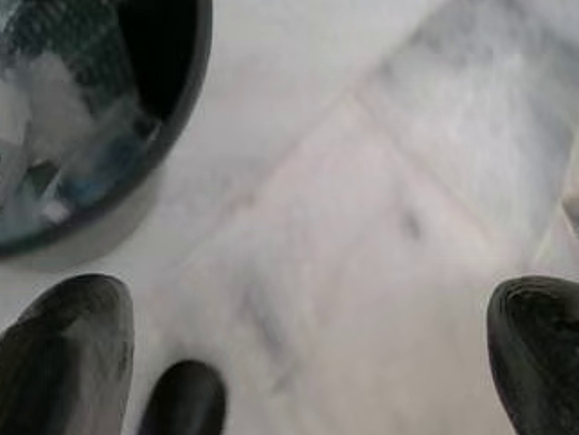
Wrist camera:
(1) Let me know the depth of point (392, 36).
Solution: Roughly 28.6 in.
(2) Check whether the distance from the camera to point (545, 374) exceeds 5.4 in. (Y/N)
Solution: N.
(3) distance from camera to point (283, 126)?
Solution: Roughly 27.3 in.
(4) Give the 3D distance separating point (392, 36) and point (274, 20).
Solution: Roughly 4.6 in.
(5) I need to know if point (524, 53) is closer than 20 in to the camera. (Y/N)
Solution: N.
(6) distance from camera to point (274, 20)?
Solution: Roughly 28.0 in.
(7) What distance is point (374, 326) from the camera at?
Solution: Roughly 26.7 in.
